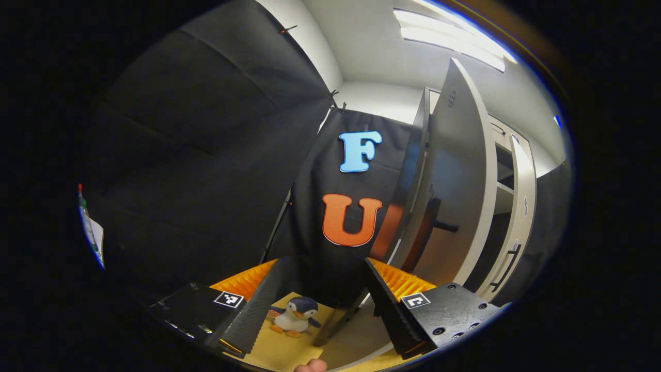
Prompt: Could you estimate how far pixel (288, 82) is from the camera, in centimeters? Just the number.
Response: 62.9

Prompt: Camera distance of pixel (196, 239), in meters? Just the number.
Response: 0.451

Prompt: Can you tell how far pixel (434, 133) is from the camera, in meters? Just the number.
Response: 0.327

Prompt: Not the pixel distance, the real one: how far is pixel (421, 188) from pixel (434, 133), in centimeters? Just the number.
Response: 16.5

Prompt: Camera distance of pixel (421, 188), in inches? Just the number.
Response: 12.7

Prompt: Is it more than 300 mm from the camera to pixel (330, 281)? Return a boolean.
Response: true

